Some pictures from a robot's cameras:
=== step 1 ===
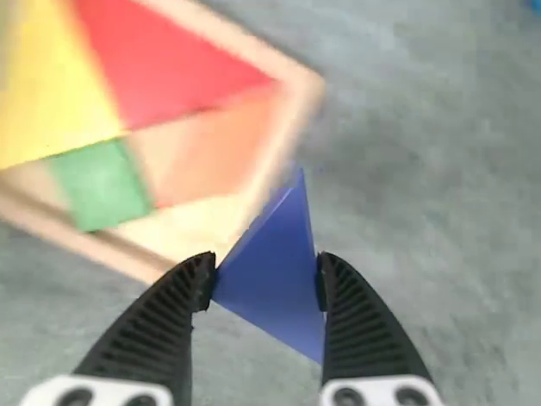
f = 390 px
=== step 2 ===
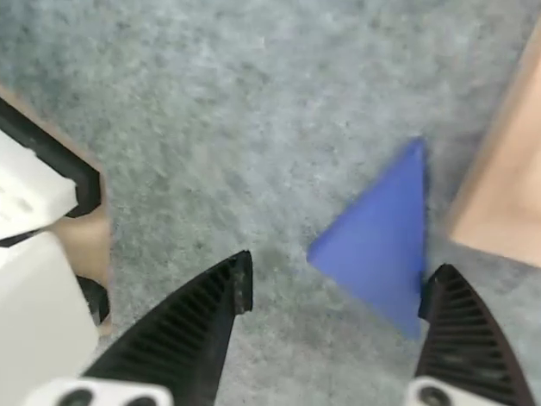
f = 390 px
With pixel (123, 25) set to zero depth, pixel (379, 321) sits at three centimetres.
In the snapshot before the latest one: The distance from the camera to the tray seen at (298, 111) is sixteen centimetres.
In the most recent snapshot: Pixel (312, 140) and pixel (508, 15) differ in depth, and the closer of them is pixel (508, 15).
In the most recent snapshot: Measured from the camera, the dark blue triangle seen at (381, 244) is twelve centimetres away.
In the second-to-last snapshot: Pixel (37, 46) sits sixteen centimetres from the camera.
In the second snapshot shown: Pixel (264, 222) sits thirteen centimetres from the camera.
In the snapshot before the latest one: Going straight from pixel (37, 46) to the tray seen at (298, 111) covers eleven centimetres.
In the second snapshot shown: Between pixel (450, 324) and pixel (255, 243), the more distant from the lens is pixel (255, 243).
